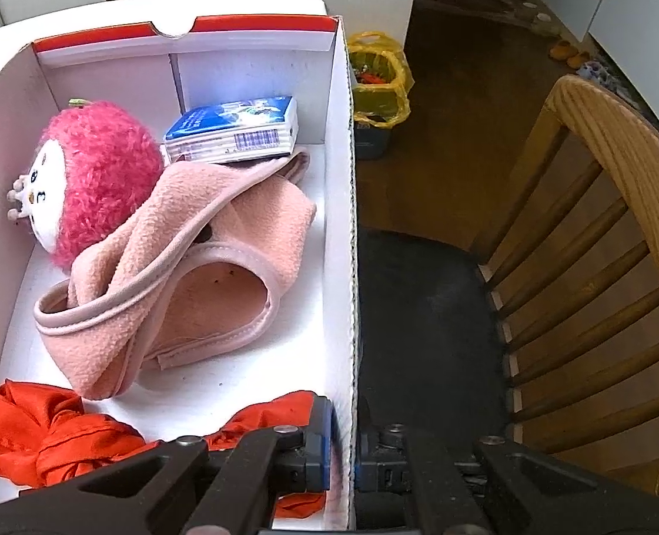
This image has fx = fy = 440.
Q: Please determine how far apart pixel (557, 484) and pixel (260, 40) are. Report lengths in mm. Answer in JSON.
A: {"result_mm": 232}
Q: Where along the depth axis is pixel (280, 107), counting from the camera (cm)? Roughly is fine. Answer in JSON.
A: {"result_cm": 24}
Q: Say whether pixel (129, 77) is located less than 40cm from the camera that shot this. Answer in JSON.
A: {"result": true}
